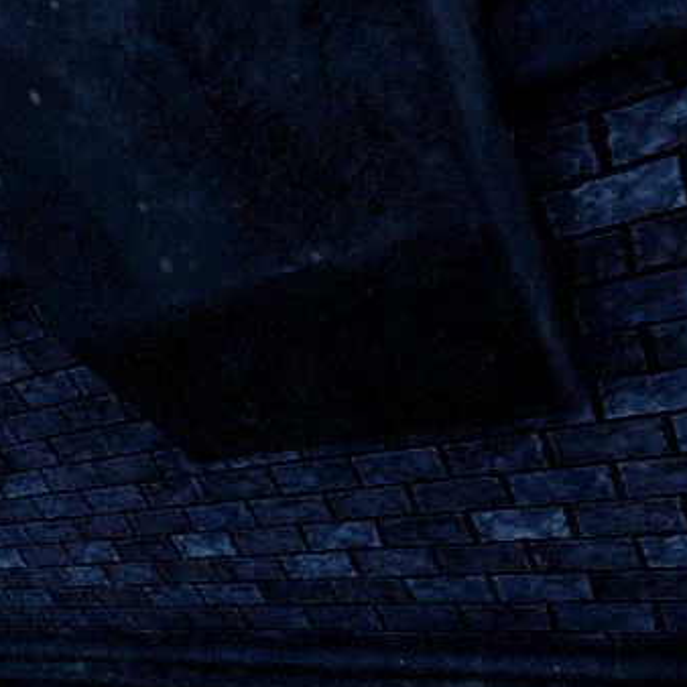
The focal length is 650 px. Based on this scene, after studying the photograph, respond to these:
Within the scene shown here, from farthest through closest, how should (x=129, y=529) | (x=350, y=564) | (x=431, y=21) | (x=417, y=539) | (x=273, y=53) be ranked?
(x=129, y=529), (x=350, y=564), (x=417, y=539), (x=273, y=53), (x=431, y=21)

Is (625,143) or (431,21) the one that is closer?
(431,21)

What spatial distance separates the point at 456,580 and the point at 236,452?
102cm

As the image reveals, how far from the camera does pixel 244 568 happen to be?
2.99m

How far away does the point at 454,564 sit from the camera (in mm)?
2484

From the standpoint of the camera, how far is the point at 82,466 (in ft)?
10.2

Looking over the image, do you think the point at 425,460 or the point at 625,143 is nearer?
the point at 625,143

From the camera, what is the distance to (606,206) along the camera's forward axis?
1705mm

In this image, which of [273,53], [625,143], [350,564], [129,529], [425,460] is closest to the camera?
[273,53]

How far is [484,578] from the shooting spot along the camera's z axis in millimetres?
2457

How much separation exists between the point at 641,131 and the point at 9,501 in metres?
3.38

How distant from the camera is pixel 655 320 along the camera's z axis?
178 cm

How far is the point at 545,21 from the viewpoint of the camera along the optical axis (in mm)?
1546

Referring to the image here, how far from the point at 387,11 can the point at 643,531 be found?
1.78 metres

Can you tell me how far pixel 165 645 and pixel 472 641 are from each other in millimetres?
1748

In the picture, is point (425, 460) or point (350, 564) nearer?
point (425, 460)

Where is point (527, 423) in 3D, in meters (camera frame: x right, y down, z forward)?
(0.61, 0.26, 2.09)

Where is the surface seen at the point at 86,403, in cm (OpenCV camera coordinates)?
(-110, 26, 289)

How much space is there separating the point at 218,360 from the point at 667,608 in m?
1.76

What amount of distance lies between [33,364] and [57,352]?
0.18 meters

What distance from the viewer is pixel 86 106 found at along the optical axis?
1.58m

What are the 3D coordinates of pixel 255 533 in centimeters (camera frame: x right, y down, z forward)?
(-38, 83, 285)

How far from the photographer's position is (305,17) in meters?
1.29
